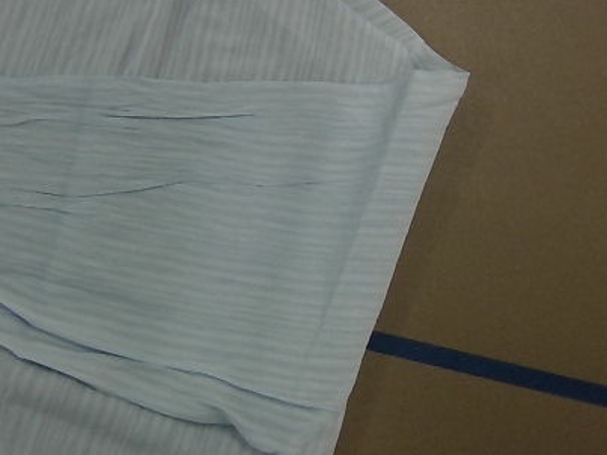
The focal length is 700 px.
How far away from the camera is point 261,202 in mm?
341

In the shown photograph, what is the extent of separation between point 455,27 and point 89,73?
0.618 feet

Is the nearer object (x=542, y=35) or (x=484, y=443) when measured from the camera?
(x=484, y=443)

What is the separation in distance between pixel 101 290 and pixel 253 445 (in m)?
0.10

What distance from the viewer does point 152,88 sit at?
0.34 metres

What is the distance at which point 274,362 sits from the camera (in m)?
0.33

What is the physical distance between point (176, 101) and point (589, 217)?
0.21m

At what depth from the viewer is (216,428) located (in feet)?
1.08

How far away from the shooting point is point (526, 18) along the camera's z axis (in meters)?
0.37

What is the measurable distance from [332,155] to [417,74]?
2.22 inches

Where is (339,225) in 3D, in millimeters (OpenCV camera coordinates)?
(17, -1, 342)

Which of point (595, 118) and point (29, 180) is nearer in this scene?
point (29, 180)

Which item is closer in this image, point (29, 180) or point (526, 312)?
point (29, 180)

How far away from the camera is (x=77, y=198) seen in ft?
1.08

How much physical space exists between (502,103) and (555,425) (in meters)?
0.16

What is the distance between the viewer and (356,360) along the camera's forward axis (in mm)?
335

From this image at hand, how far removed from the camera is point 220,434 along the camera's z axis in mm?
327

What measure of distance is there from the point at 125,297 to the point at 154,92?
0.10 meters

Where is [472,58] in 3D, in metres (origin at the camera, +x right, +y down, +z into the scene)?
(0.086, -0.087, 0.364)

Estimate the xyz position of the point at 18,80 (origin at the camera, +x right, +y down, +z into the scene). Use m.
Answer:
(-0.141, -0.073, 0.332)

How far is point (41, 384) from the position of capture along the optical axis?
0.32 meters
